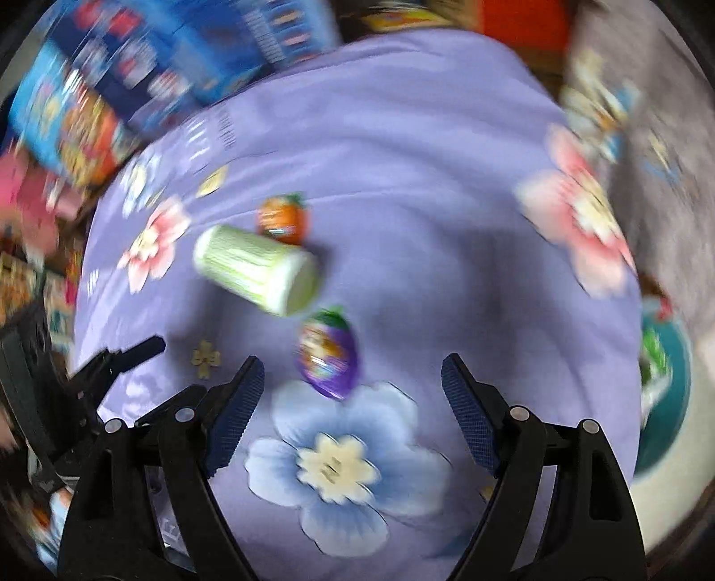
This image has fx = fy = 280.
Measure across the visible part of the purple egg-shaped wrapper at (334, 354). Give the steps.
Actual size ~ 4.4 cm
Opposite edges: (298, 356), (357, 353)
Size in the image = sqrt((357 - 298)**2 + (356 - 353)**2) = 59 px
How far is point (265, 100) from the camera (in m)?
0.306
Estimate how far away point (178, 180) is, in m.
0.345
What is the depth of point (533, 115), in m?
0.194
